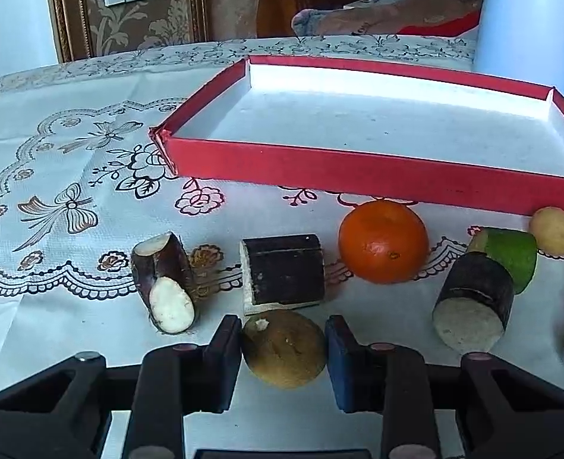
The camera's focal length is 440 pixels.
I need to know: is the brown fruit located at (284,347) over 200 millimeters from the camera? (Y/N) N
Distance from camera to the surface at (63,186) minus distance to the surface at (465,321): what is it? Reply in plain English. Depth-wise, the surface at (63,186) exceeds the surface at (465,321) by 129 millimeters.
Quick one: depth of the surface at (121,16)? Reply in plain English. Seen from the camera, the surface at (121,16) lies at a depth of 876 millimeters.
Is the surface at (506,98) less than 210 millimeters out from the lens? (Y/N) N
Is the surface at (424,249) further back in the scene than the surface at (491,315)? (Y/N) Y
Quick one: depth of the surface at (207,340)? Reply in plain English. The depth at the surface at (207,340) is 191 millimeters.
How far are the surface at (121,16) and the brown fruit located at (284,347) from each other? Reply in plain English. The distance separating the surface at (121,16) and the brown fruit located at (284,347) is roughly 971 millimeters.
